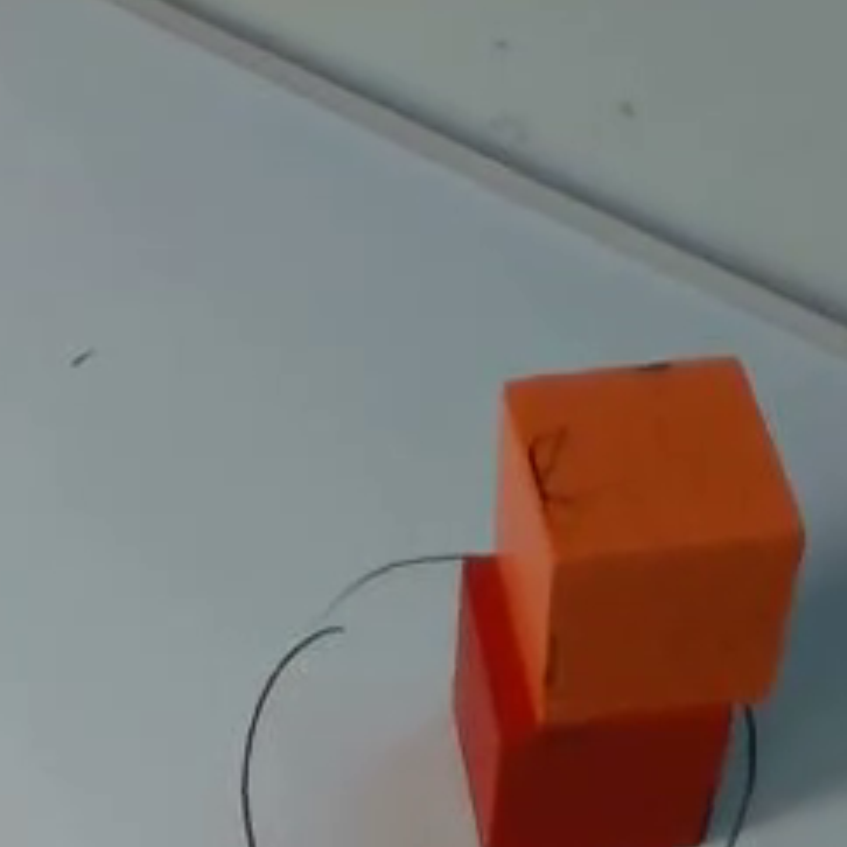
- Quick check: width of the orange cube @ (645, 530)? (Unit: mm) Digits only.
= 64
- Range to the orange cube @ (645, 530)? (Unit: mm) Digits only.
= 413
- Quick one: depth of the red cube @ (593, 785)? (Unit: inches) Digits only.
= 18.3
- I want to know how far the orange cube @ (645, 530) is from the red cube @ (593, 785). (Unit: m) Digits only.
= 0.073
